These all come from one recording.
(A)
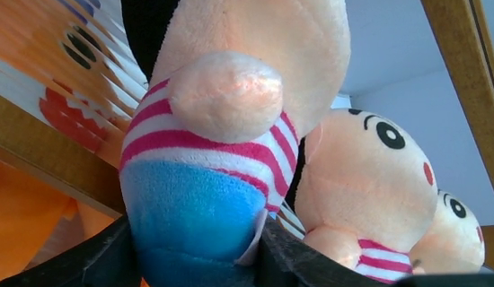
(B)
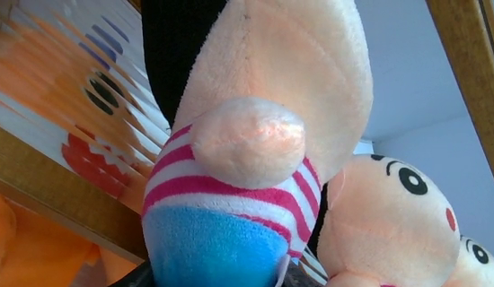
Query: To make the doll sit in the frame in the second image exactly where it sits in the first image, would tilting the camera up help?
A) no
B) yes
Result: A
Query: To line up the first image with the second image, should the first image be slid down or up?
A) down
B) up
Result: A
